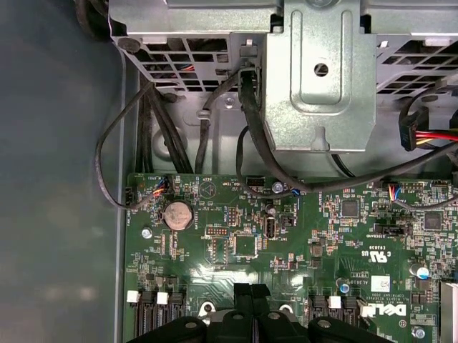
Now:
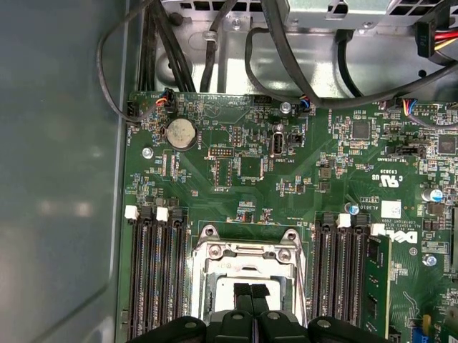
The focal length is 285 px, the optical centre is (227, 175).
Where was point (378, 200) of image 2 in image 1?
[367, 275]
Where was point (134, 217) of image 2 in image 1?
[136, 301]
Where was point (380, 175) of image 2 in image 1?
[369, 251]
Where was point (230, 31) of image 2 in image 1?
[222, 109]
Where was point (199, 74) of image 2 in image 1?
[194, 150]
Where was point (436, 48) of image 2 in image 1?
[417, 143]
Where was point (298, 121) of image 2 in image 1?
[290, 200]
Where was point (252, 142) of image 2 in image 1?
[246, 222]
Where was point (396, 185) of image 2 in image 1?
[385, 260]
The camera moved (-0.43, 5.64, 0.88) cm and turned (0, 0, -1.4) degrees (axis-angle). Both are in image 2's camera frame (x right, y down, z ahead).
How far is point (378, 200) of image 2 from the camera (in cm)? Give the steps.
Same point in image 1: (367, 275)
Lens distortion: small
With the camera's turn undone = (367, 275) rotated by (0, 0, 1.4) degrees = (365, 278)
Parallax in y = 278 - 200 = 78 px
Pixels from centre = 278 - 175 = 103 px
Depth = (focal length × move down - pixels from centre × move ahead) / parallax = (285 × 5.64 - 103 × 0.88) / 78 = (1607.4 - 90.64) / 78 = 1516.76 / 78 = 19.4 cm
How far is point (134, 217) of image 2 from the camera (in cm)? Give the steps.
Same point in image 1: (136, 301)
Lens distortion: small
With the camera's turn undone = (136, 301) rotated by (0, 0, 1.4) degrees = (133, 299)
Parallax in y = 299 - 217 = 82 px
Pixels from centre = 299 - 175 = 124 px
Depth = (focal length × move down - pixels from centre × move ahead) / parallax = (285 × 5.64 - 124 × 0.88) / 82 = (1607.4 - 109.12) / 82 = 1498.28 / 82 = 18.3 cm
